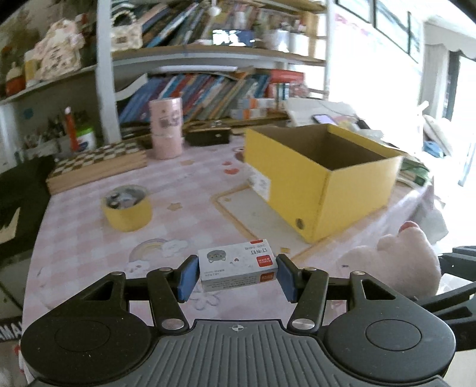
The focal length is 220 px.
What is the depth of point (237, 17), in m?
0.627
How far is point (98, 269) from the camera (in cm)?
26.5
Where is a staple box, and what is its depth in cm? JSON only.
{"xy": [238, 265], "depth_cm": 13.8}
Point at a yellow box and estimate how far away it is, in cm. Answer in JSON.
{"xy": [321, 176], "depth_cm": 26.7}
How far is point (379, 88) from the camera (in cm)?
166.4
